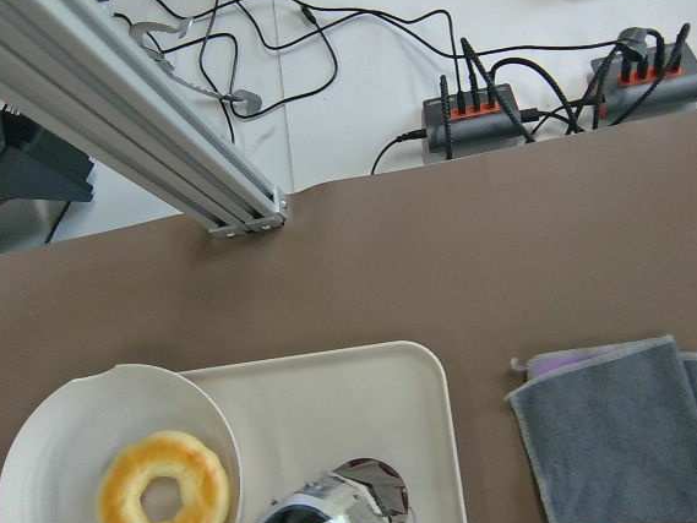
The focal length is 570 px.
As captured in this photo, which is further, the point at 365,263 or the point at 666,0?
the point at 666,0

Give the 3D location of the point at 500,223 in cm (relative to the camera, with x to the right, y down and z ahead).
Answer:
(12.5, -3.1, 46.1)

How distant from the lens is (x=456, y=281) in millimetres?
458

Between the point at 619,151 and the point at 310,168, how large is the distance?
0.31 meters

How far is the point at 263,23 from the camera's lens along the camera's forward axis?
26.86 inches

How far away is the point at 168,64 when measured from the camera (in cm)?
69.6

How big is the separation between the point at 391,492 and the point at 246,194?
0.24 metres

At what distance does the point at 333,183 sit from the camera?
496 mm

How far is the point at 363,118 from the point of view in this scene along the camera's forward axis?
62.3 cm

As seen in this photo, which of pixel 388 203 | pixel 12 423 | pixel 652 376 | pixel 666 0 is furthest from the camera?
pixel 666 0

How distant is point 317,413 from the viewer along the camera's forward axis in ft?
1.50

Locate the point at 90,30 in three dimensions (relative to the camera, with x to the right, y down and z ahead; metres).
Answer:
(-0.112, -0.100, 0.247)

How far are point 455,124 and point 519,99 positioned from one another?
0.08m

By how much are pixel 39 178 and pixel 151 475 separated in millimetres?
341

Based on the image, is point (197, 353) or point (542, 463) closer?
point (542, 463)

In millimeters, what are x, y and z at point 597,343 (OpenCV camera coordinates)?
(189, 62, 425)

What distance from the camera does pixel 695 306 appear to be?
0.42 metres

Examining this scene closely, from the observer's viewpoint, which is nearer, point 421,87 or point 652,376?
point 652,376

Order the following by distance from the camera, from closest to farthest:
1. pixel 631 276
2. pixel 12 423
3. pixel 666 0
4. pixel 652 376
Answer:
pixel 652 376, pixel 631 276, pixel 12 423, pixel 666 0

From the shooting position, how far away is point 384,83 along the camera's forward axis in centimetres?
62.7

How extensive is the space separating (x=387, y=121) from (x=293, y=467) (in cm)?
36.6

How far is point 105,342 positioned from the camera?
0.51 metres

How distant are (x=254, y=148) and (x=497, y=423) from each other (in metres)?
0.40
